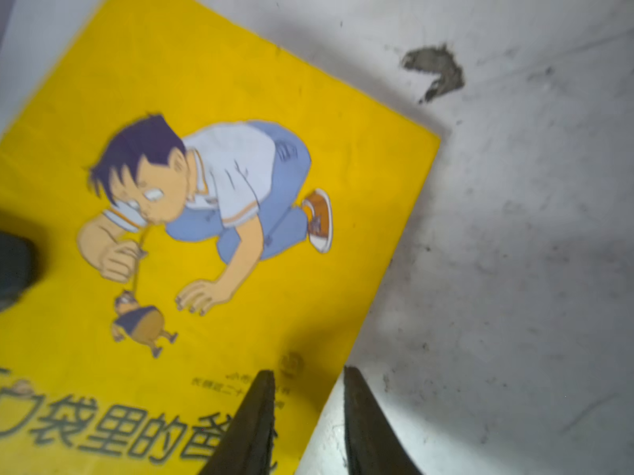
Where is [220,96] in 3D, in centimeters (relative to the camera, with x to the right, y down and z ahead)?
(-3.9, -5.3, 10.5)

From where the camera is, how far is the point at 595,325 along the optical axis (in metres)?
0.102

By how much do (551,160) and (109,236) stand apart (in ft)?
0.572

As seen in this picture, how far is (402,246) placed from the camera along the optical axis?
0.127 metres

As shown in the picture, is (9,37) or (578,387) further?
(9,37)

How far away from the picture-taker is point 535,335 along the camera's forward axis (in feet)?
0.353

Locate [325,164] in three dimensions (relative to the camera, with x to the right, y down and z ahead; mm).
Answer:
(3, -29, 111)

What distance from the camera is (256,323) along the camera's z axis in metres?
0.106

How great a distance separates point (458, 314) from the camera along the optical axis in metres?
0.117

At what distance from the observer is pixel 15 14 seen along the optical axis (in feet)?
1.022

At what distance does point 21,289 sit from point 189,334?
5.5cm

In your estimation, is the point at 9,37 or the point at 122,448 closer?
the point at 122,448

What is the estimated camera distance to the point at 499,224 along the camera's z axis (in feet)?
0.378

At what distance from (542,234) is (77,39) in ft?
0.638

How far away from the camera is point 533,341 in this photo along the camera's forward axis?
10.8 centimetres

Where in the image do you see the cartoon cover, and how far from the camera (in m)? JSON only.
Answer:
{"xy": [217, 103], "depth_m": 0.104}

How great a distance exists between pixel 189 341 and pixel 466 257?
0.388 feet

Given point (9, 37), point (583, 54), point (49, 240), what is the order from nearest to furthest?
point (49, 240)
point (583, 54)
point (9, 37)
